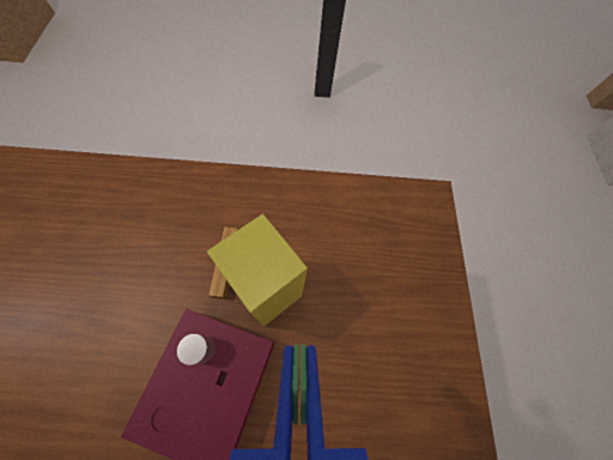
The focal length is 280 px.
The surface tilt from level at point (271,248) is 0 degrees.
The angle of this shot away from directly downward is 23 degrees.
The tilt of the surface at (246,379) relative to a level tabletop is 0 degrees.
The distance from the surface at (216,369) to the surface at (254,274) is 6.6 inches.
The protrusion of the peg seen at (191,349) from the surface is 1.8 inches.
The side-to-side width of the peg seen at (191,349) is 1.3 inches.
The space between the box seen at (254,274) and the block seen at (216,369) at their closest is 0.7 inches.
